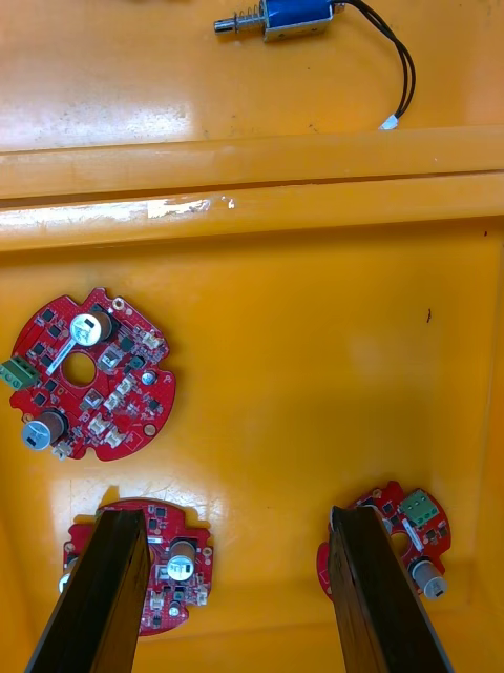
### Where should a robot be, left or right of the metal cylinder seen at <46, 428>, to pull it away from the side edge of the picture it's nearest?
right

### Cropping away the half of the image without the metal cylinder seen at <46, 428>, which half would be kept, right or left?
left

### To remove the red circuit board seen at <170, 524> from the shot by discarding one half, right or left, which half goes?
left

